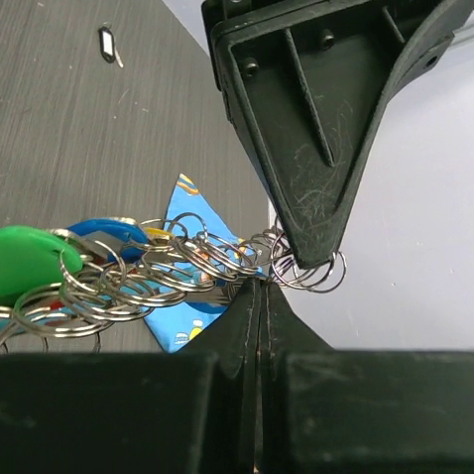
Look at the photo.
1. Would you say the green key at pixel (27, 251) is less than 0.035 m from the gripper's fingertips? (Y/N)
N.
